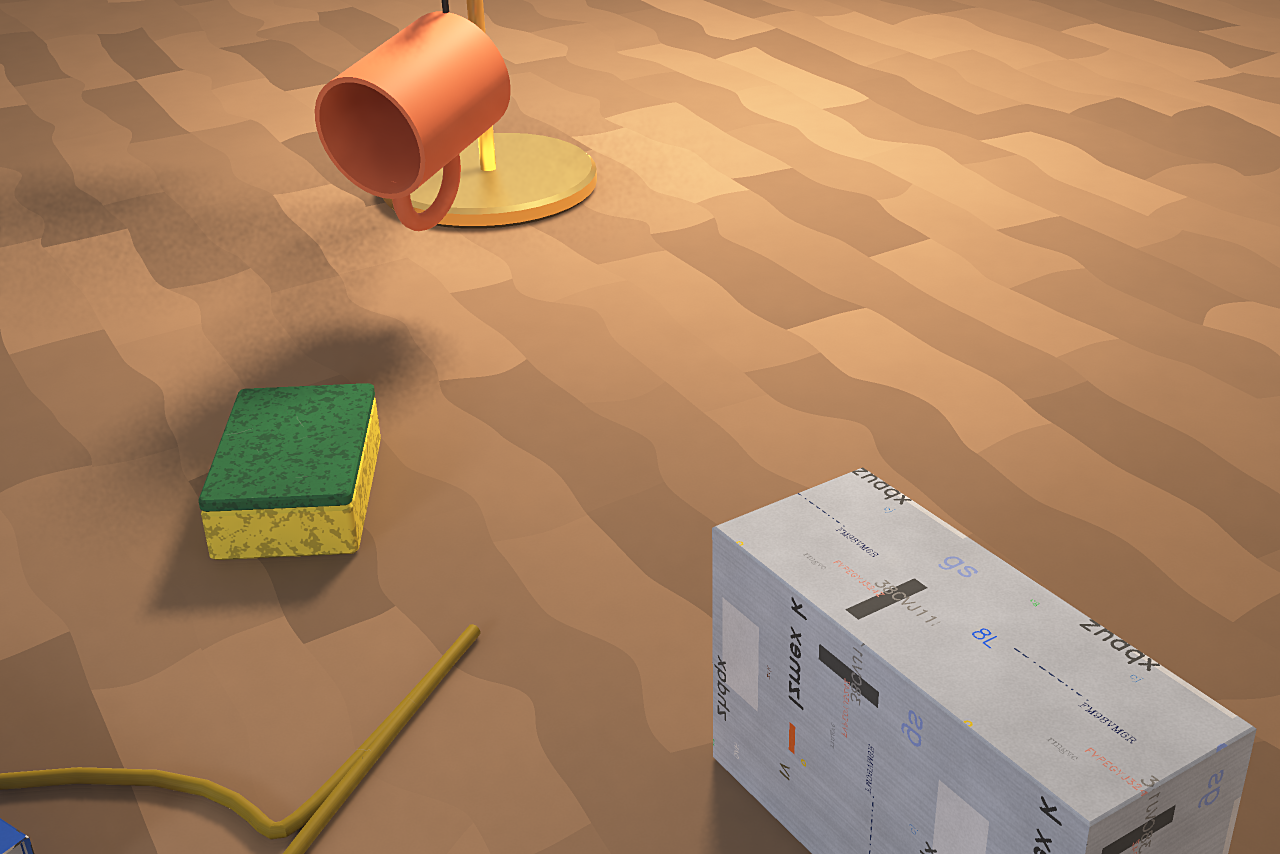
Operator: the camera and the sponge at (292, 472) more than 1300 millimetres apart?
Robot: No
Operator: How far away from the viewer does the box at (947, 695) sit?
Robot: 435 millimetres
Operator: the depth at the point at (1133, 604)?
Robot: 635 millimetres
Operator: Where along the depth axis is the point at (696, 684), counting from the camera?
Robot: 599 millimetres
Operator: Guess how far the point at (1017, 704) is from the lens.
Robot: 431 millimetres
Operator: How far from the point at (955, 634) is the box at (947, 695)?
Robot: 28 millimetres
